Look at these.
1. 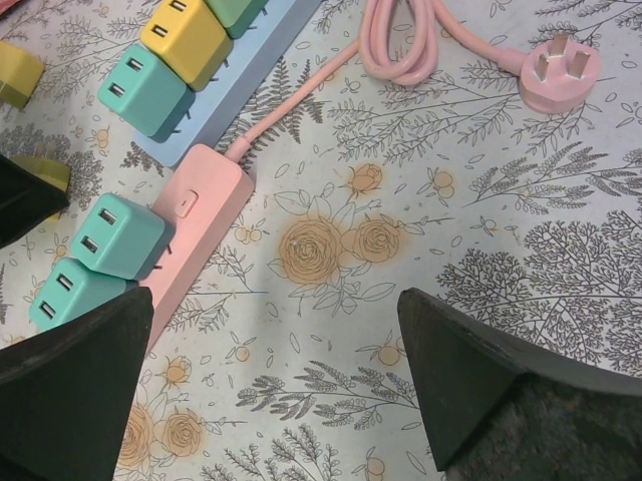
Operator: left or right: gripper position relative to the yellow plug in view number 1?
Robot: Right.
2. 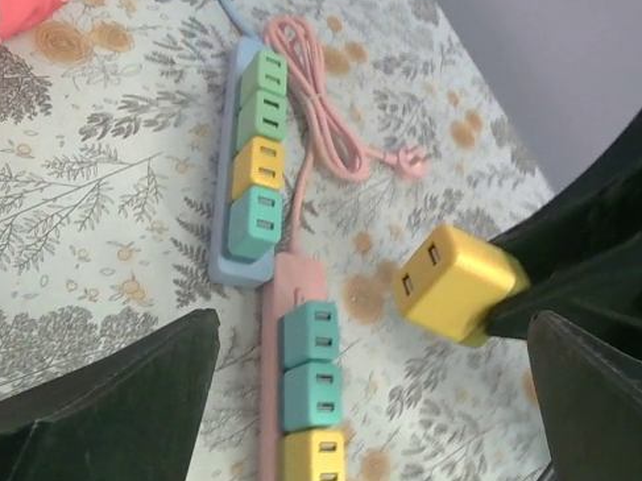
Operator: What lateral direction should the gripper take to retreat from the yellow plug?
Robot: Left.
